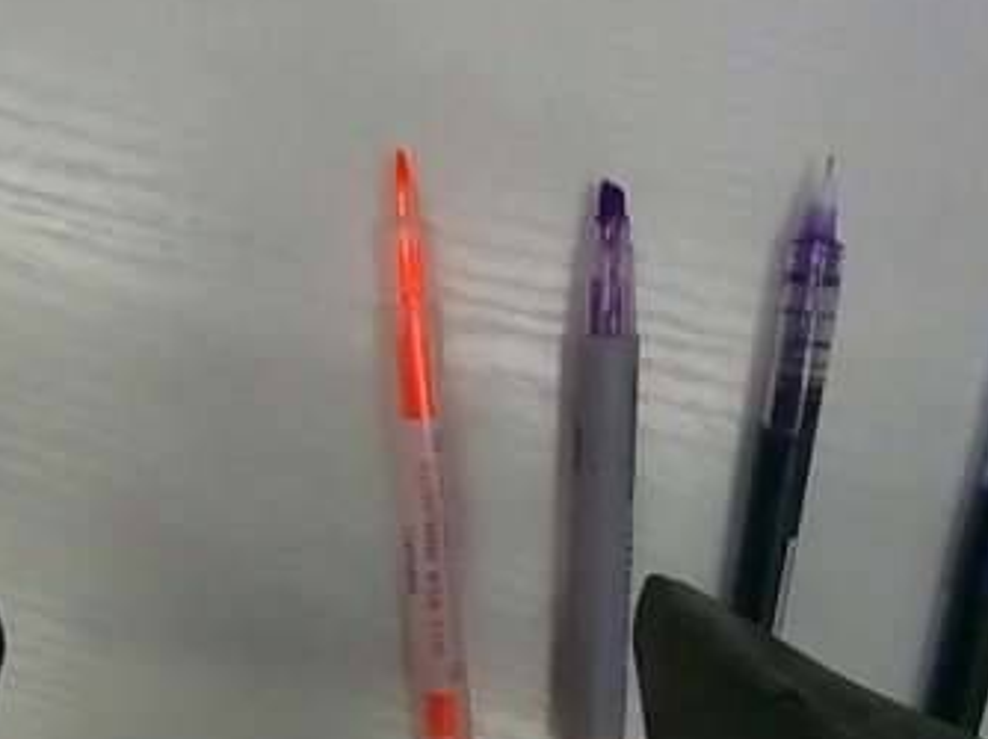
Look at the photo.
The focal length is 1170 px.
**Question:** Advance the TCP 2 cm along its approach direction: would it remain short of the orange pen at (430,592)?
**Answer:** Yes.

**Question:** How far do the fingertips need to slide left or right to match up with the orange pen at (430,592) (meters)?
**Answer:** Right by 0.019 m.

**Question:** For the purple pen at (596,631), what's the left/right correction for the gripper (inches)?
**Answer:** Right by 1.9 in.

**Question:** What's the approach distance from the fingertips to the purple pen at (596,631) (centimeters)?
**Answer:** Approximately 2.7 cm.

